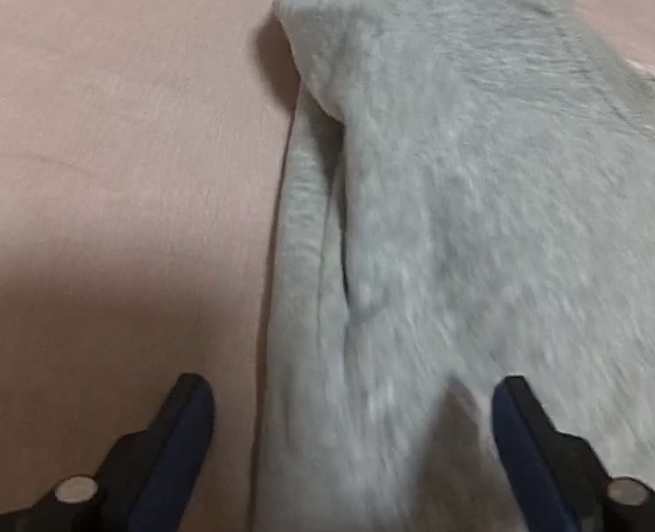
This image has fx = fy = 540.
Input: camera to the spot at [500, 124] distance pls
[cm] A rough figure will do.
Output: 18 cm
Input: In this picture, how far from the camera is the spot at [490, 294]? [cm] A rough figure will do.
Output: 15 cm
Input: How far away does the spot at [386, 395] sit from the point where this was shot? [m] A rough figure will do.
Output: 0.14 m
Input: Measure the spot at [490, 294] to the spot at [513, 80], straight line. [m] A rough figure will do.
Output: 0.10 m
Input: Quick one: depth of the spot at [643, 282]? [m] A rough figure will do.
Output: 0.17 m
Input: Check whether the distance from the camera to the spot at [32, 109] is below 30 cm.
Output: yes
